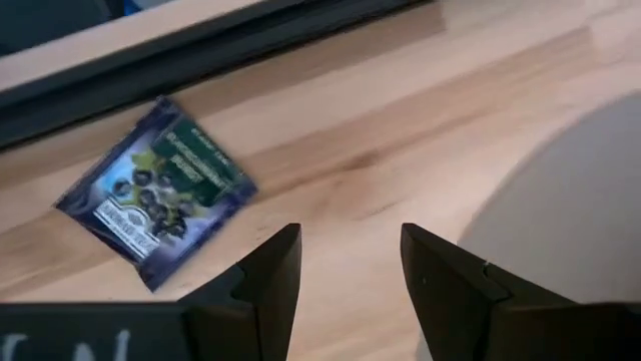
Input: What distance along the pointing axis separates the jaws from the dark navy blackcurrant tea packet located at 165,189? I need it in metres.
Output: 0.054
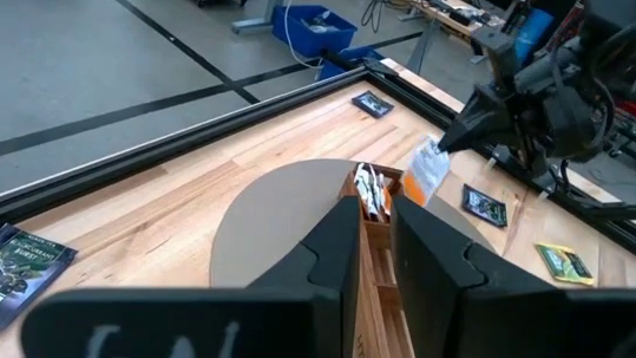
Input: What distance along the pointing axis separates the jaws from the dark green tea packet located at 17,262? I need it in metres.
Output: 0.160
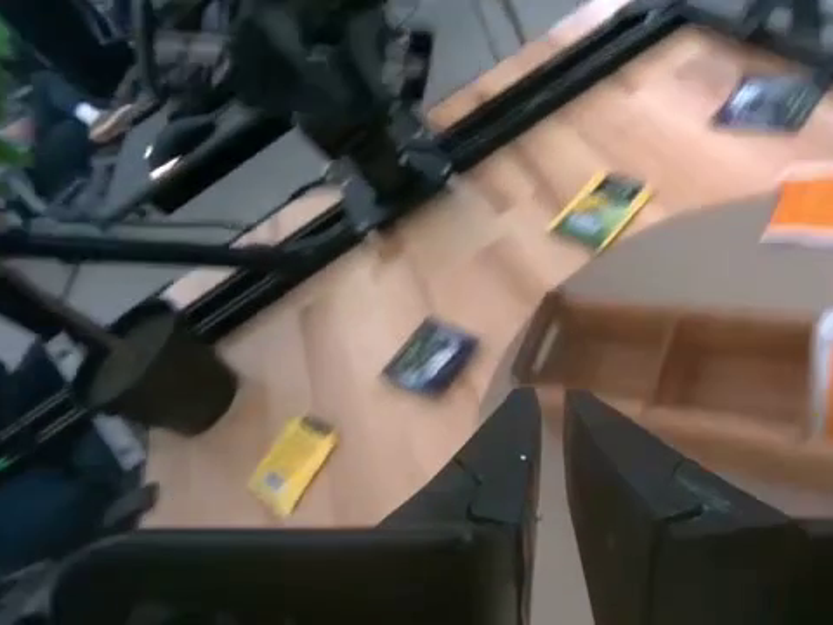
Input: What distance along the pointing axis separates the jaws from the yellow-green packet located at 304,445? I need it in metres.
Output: 0.305
